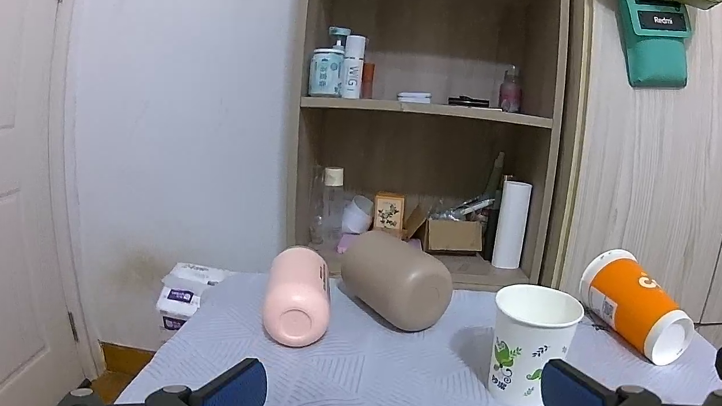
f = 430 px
To slide the pink cup at (296,305) toward the white leaf-print paper cup at (548,334), which way should I push it, right or left, from the camera's view?
[A] right
[B] left
Answer:
A
The white leaf-print paper cup at (548,334) would fall on which page of a book spread, right or left, if the image is printed as-is?
[A] left
[B] right
Answer:
B
